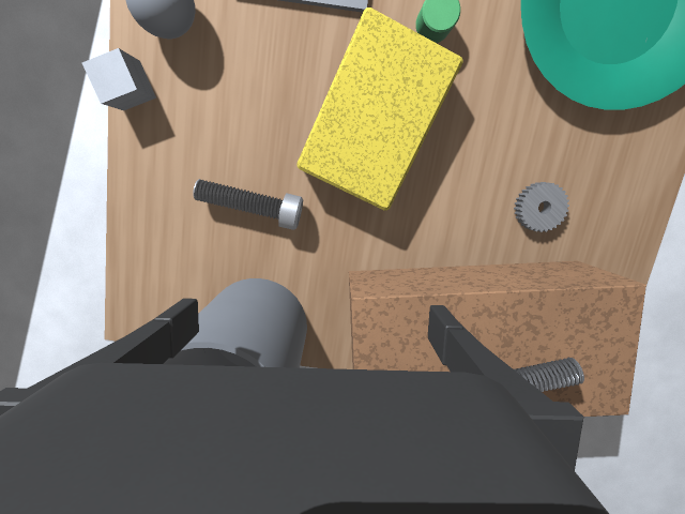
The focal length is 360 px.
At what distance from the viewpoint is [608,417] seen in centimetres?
31.9

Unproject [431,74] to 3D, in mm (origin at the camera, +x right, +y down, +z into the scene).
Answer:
(56, -115, 229)

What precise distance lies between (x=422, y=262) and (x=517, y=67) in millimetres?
154

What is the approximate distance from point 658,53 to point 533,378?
23.9cm

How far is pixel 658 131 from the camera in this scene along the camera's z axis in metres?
0.268

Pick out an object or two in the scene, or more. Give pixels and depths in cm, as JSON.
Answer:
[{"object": "gear", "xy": [549, 211], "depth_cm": 27.0}, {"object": "cylinder", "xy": [438, 18], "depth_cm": 23.1}, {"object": "ball", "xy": [163, 16], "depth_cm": 21.9}, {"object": "box", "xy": [507, 321], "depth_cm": 22.6}, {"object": "cube", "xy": [119, 79], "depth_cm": 23.4}, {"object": "sponge", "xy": [378, 109], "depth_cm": 23.3}]

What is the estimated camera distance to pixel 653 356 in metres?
0.307

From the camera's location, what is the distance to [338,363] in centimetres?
30.5

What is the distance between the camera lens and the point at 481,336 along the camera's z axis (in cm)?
22.8

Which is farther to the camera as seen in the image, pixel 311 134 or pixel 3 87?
pixel 3 87

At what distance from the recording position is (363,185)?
0.797ft

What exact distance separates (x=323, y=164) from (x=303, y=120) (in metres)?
0.048

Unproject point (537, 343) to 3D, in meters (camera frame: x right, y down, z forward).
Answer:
(0.123, 0.054, 0.230)

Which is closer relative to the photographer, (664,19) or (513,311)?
(513,311)

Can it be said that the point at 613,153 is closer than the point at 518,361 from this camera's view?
No

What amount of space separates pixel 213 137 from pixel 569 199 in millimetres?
271

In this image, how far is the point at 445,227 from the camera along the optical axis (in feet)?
0.924

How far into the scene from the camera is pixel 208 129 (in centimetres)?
26.5
